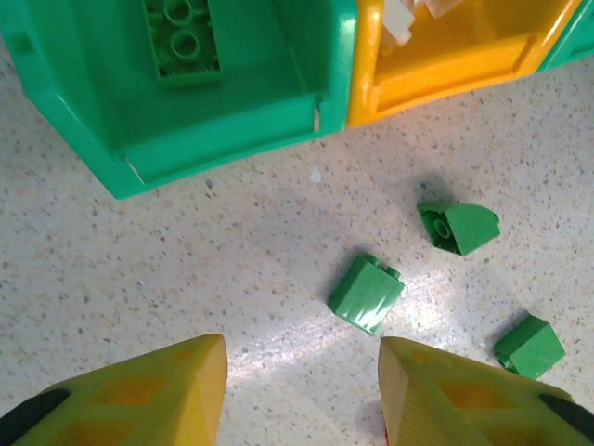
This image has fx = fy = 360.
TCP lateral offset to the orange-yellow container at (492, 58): Right 10.0 centimetres.
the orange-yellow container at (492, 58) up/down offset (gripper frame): Up 6.4 centimetres.
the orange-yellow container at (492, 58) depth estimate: 19.0 centimetres.
